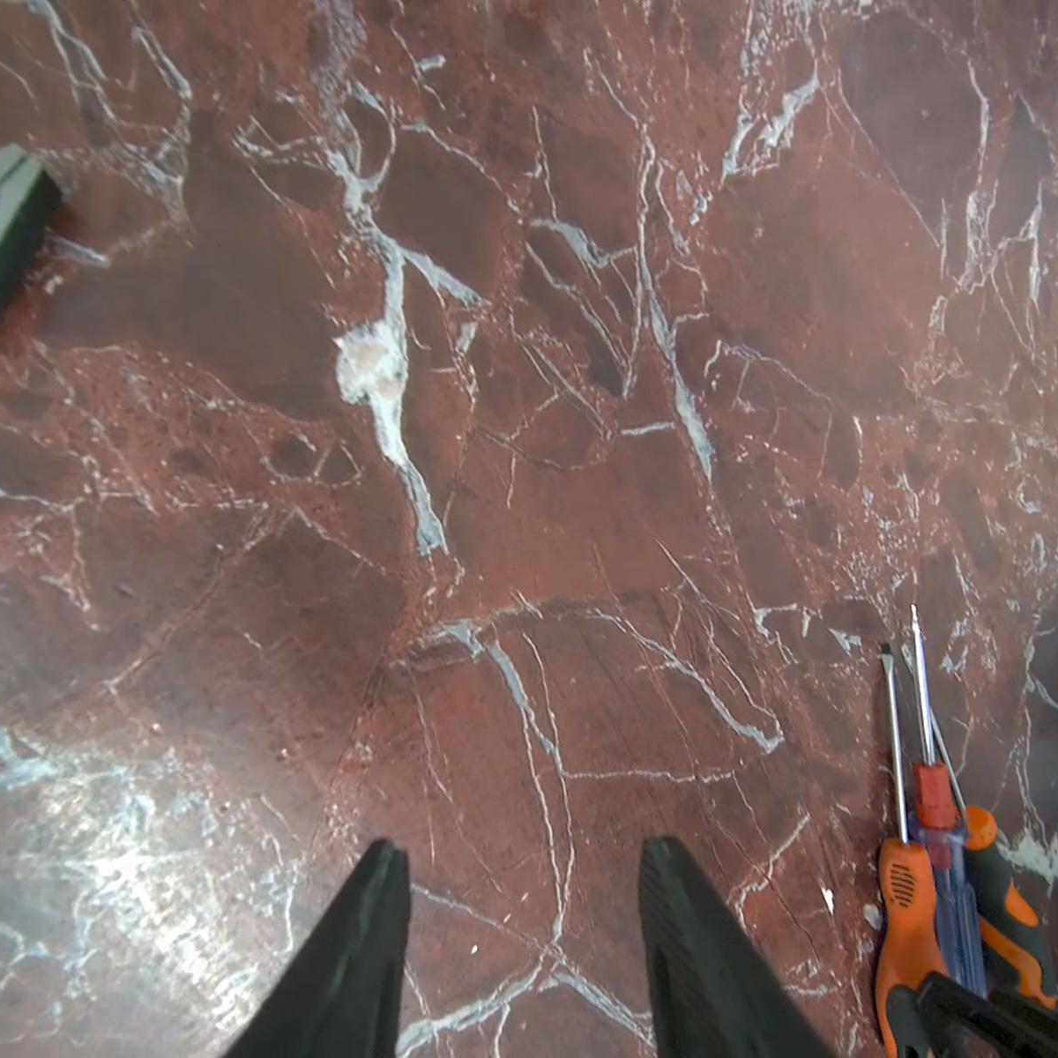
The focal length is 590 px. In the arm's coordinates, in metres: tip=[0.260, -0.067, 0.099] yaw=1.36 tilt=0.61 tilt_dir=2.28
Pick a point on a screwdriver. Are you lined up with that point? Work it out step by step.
Screwdriver: pixel (939, 817)
Going straight down, the gripper lands at: (406, 709)
Gap right in the picture: about 0.204 m
Gap up in the picture: about -0.056 m
Picture right, in the arm's axes = (cos(yaw), sin(yaw)) = (cos(1.36), sin(1.36)) = (0.209, 0.978)
Picture up, in the arm's axes = (-sin(yaw), cos(yaw)) = (-0.978, 0.209)
Move = gap right * picture right + gap up * picture up = 0.204 * (0.209, 0.978) + (-0.056) * (-0.978, 0.209) = (0.097, 0.188) m
Goal = tip + move = (0.260, -0.067) + (0.097, 0.188) = (0.357, 0.121) m
Distance to move = sqrt(0.097^2 + 0.188^2) = 0.212 m
Lined up (within 0.02 m)? 0.212 >= 0.02, so no
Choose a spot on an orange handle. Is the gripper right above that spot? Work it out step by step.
Orange handle: pixel (909, 957)
Going straight down, the gripper lands at: (406, 709)
Gap right in the picture: about 0.187 m
Gap up in the picture: about -0.102 m
Picture right, in the arm's axes = (cos(yaw), sin(yaw)) = (cos(1.36), sin(1.36)) = (0.209, 0.978)
Picture up, in the arm's axes = (-sin(yaw), cos(yaw)) = (-0.978, 0.209)
Move = gap right * picture right + gap up * picture up = 0.187 * (0.209, 0.978) + (-0.102) * (-0.978, 0.209) = (0.139, 0.162) m
Goal = tip + move = (0.260, -0.067) + (0.139, 0.162) = (0.399, 0.095) m
Distance to move = sqrt(0.139^2 + 0.162^2) = 0.213 m
Lined up (within 0.02 m)? 0.213 >= 0.02, so no
